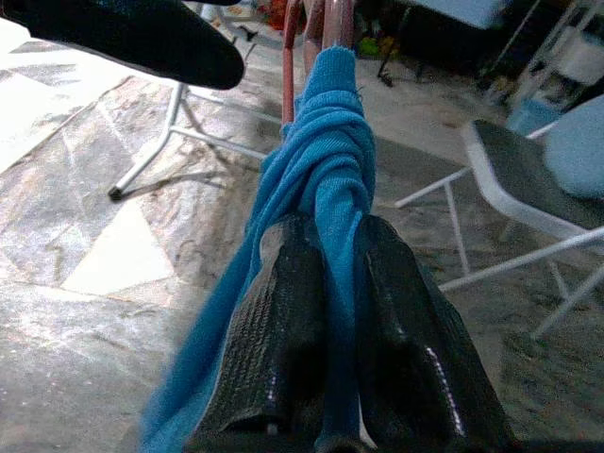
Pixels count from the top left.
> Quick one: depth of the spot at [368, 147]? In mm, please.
99 mm
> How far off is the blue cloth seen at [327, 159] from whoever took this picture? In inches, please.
4 in
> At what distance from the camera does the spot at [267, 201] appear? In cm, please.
10 cm
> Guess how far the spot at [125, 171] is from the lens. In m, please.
1.08 m
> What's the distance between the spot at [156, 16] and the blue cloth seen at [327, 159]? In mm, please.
84 mm
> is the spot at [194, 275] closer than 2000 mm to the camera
Yes
